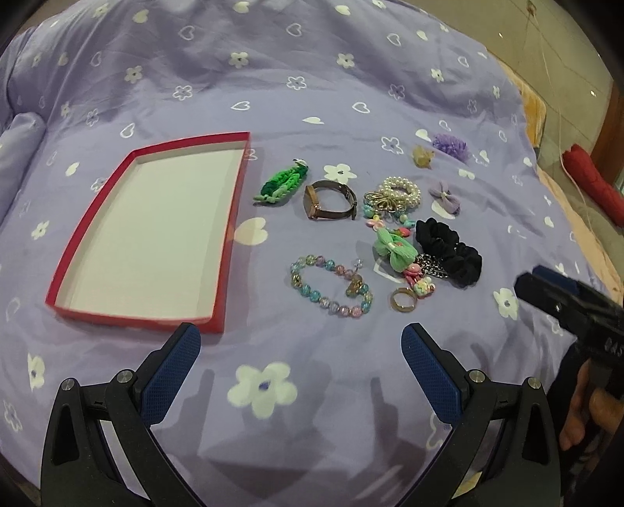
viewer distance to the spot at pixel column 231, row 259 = 21.2 cm
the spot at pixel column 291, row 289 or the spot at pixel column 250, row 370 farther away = the spot at pixel column 291, row 289
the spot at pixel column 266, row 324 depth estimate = 17.6 cm
